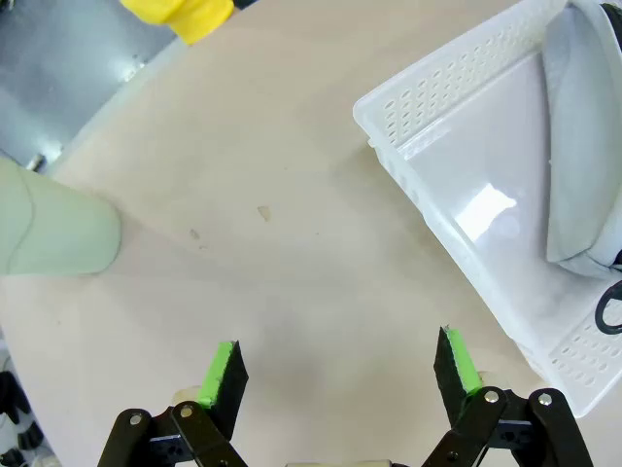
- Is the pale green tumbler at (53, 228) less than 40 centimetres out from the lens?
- Yes
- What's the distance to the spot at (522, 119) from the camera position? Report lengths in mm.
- 230 millimetres
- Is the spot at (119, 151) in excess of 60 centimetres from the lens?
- No
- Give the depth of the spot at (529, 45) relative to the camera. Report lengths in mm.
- 226 millimetres
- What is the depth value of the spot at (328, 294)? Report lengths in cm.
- 24.3 centimetres
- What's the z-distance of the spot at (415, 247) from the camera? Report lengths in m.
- 0.237 metres
